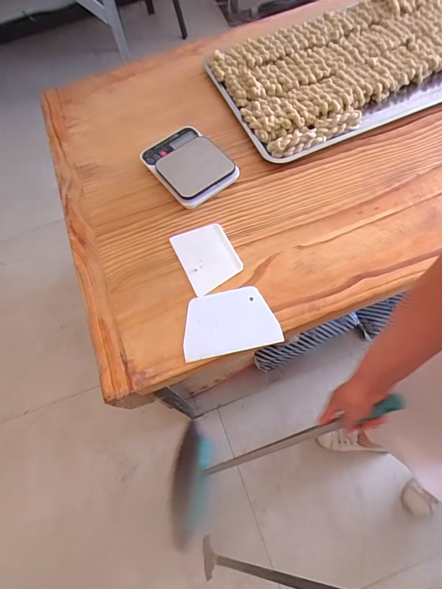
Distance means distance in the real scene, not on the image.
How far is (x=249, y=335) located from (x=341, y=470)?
0.760m

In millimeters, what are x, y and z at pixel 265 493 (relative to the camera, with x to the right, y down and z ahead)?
(134, 596, 1051)

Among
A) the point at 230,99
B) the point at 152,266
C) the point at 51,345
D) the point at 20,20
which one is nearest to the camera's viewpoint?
the point at 152,266

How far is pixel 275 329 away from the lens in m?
0.562

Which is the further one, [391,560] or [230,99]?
[391,560]

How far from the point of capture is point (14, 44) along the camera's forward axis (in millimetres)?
1556

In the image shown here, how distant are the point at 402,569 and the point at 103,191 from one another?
1232mm

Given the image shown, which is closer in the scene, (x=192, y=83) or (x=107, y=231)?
(x=107, y=231)

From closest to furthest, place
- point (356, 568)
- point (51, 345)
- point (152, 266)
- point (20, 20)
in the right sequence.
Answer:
point (152, 266), point (356, 568), point (51, 345), point (20, 20)

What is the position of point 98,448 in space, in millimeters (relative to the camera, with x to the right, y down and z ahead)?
(-387, 488, 1115)

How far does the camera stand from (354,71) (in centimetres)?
71.8

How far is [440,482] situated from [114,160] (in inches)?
34.08

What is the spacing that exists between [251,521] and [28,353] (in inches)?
36.22

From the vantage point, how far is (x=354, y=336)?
44.91 inches

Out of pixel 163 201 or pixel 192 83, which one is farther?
pixel 192 83

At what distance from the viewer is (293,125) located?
0.699 metres

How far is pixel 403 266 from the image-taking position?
577 mm

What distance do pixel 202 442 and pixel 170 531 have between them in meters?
0.252

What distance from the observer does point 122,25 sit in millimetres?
1376

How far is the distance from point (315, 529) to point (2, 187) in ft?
5.345

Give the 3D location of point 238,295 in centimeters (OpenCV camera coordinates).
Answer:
(2.9, 0.1, 59.5)

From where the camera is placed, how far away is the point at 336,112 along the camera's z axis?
2.284ft

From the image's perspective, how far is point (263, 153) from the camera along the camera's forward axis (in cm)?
70.0
